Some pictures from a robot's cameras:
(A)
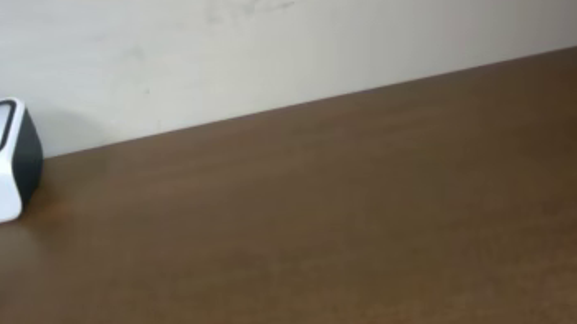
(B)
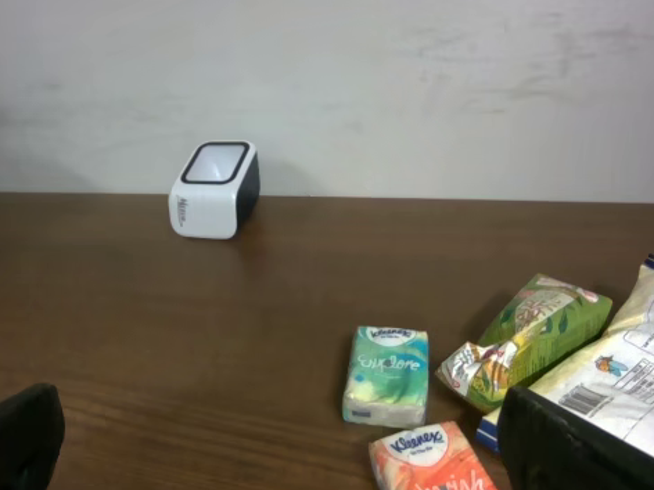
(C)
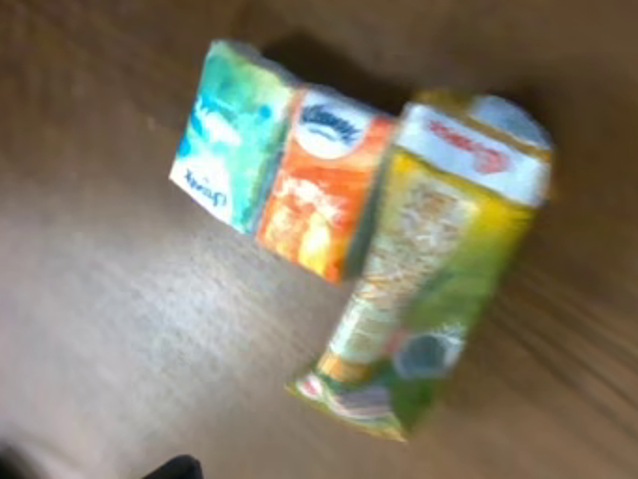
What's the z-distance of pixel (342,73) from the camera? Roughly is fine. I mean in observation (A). Approx. 63cm
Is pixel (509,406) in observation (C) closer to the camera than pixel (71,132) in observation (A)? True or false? True
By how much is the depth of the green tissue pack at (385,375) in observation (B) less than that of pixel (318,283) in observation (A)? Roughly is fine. 6cm
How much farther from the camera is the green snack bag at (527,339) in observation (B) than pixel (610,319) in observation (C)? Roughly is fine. 7cm
